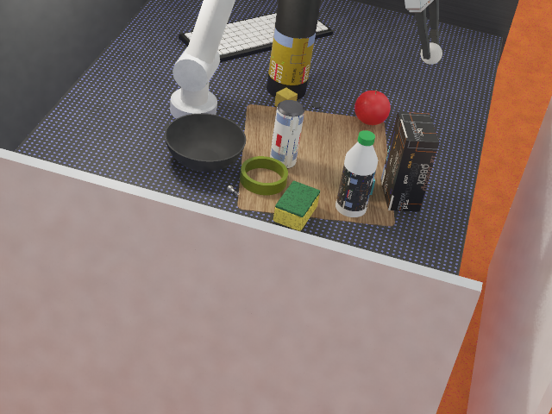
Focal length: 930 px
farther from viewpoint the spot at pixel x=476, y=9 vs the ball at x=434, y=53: The spot at pixel x=476, y=9
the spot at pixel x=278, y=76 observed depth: 2.0 m
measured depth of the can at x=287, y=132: 1.8 m
